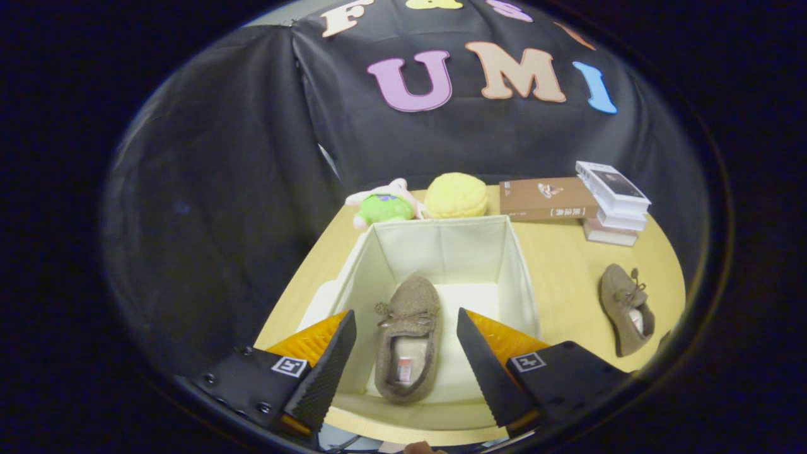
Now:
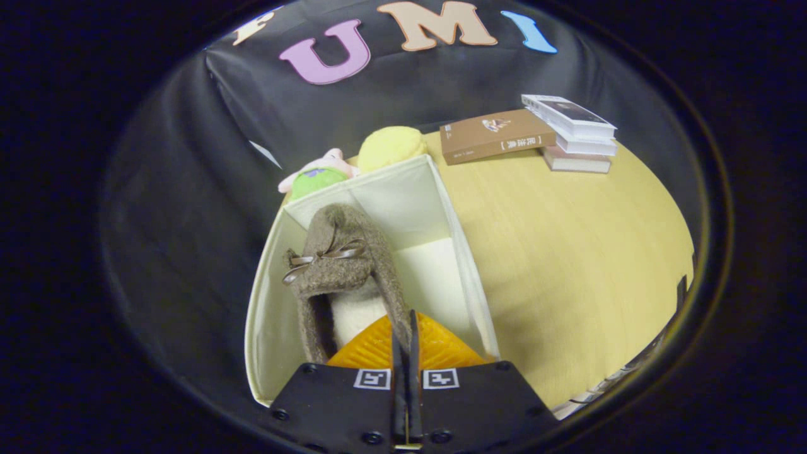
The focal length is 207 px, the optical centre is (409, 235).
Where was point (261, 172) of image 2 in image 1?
[321, 175]
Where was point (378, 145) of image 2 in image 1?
[447, 190]
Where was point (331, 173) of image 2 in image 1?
[401, 203]
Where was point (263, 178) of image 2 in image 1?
[321, 181]
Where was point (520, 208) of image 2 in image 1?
[554, 270]
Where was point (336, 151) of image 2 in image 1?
[403, 181]
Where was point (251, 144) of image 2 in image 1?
[319, 147]
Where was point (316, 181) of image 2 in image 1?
[387, 207]
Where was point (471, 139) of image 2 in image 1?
[526, 201]
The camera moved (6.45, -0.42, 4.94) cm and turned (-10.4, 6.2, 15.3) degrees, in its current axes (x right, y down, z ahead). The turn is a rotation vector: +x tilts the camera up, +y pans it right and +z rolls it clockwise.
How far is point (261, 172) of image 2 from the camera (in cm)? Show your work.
In image 1: (321, 175)
Lens distortion: too large to triangulate
Depth ≈ 60.4 cm
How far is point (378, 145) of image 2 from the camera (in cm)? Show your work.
In image 1: (447, 190)
Lens distortion: too large to triangulate
Depth ≈ 39.2 cm
